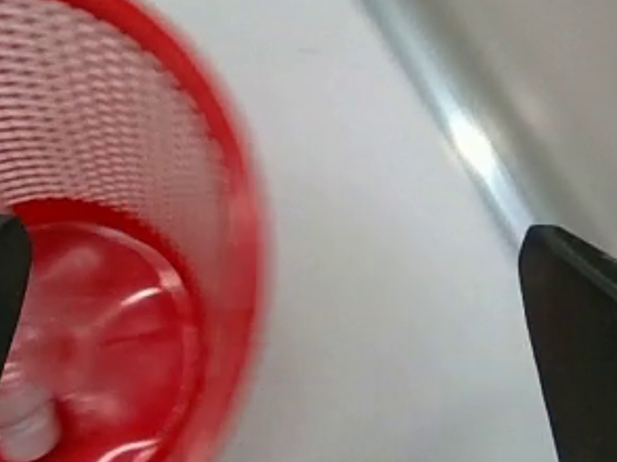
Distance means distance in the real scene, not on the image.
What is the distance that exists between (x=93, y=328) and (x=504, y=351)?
0.238 m

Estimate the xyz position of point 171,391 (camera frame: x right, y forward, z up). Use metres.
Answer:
(-0.076, 0.465, -0.088)

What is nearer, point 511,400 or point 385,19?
point 511,400

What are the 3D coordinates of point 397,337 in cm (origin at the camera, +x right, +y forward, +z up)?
(5.2, 49.0, -6.1)

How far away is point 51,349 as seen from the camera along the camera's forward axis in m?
0.468

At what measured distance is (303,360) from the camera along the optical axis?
1.590 feet

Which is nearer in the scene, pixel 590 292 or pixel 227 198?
pixel 590 292

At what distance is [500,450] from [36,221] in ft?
0.980

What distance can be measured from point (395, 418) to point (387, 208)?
0.411 ft

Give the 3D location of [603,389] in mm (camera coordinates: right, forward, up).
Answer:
(39, 112, -21)

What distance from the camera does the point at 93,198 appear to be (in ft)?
1.575

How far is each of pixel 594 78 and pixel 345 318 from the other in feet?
0.654

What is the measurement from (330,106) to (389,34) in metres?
0.072

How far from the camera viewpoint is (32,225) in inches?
19.30

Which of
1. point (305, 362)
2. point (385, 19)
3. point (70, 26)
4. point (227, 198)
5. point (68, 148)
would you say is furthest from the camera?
point (385, 19)

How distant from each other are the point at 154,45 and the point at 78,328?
0.218 m

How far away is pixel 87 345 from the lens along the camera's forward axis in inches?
18.58

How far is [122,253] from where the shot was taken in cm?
48.9

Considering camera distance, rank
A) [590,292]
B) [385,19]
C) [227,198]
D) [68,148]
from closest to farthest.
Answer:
[590,292], [227,198], [68,148], [385,19]

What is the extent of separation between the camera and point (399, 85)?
1.774 ft

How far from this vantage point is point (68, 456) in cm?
45.1

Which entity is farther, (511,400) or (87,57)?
(511,400)

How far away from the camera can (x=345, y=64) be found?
54.3cm
